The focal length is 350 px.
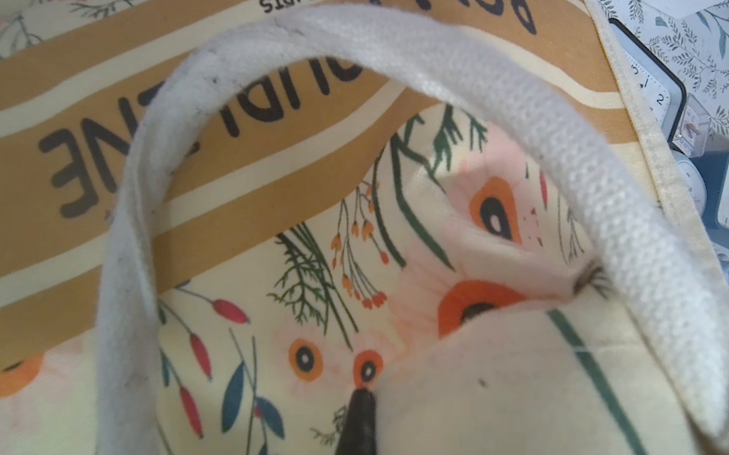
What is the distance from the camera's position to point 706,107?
431 mm

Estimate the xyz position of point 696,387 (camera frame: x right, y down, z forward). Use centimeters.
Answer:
(5.6, 2.5, 5.8)

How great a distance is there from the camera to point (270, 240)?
15.6 cm

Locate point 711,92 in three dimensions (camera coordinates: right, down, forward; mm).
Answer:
(458, -167, 431)

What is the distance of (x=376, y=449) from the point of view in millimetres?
73

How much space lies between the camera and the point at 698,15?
0.41 m

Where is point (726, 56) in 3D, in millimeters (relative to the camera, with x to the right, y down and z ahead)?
(483, -214, 433)

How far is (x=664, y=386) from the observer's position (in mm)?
60

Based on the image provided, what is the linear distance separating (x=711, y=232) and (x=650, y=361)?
52.9 centimetres

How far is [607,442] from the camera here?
0.06 meters

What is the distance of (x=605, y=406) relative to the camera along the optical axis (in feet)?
0.19

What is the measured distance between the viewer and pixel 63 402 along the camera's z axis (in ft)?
0.51

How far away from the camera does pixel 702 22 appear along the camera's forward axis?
414mm

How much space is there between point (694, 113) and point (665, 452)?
55.4 centimetres
